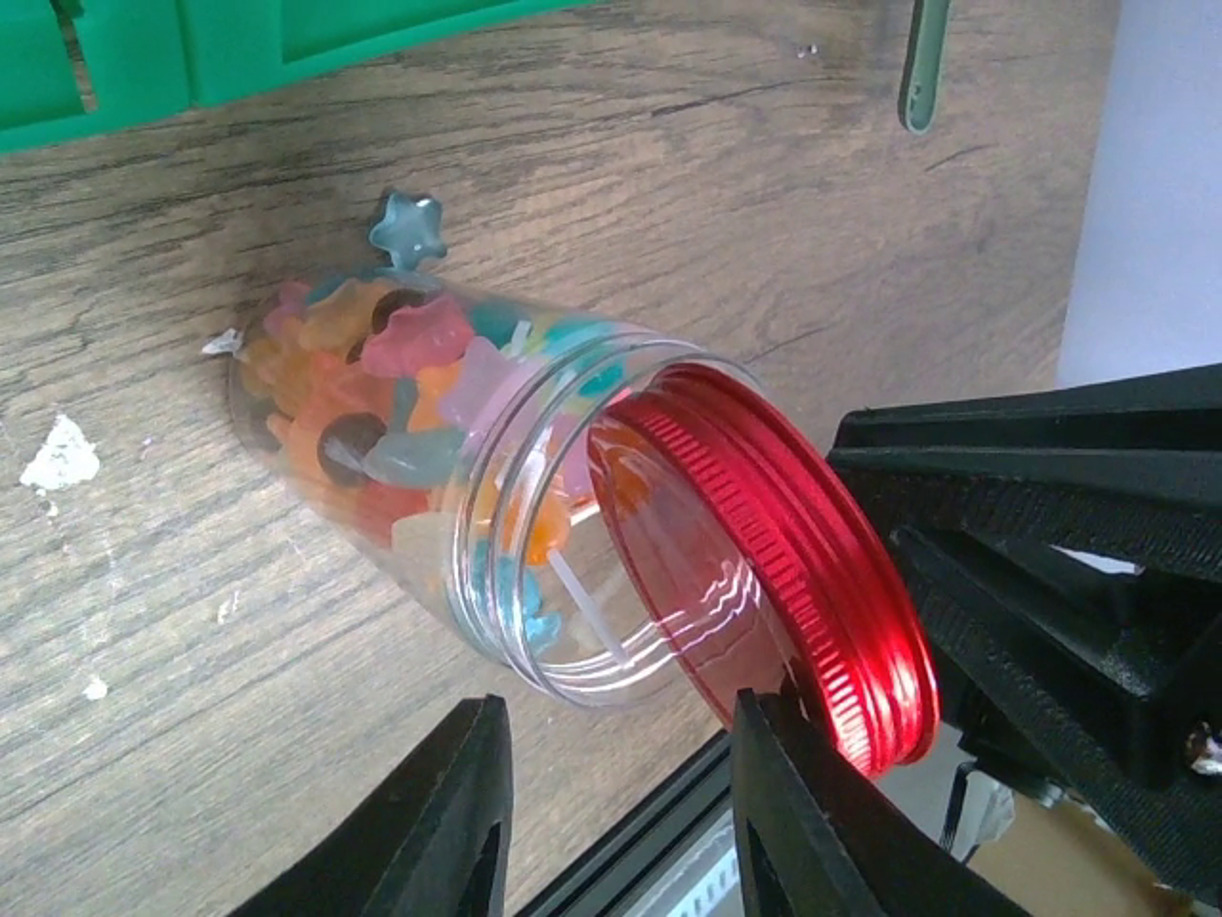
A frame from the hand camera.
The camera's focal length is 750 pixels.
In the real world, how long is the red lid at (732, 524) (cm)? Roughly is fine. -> 6 cm
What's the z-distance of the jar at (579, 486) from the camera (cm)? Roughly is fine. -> 11 cm
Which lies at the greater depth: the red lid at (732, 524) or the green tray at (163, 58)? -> the green tray
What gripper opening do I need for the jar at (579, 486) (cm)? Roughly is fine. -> 6 cm
